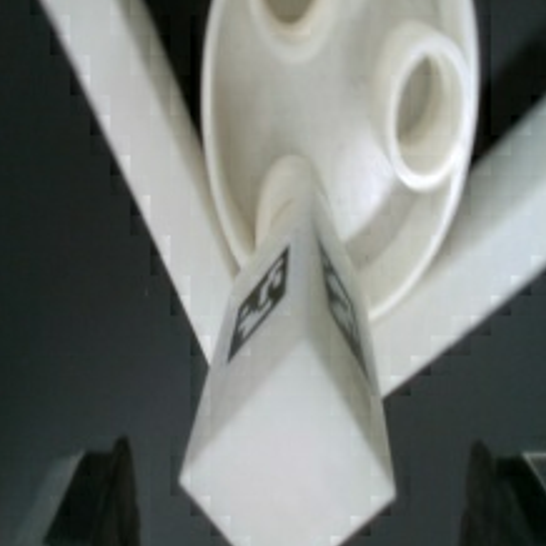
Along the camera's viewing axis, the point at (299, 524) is 9.0 centimeters out.
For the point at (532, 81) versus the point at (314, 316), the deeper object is the point at (532, 81).
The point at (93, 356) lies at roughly 19.5 centimeters from the camera.
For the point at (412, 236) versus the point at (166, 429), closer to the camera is the point at (412, 236).
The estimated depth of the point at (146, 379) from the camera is 20.0 centimeters.
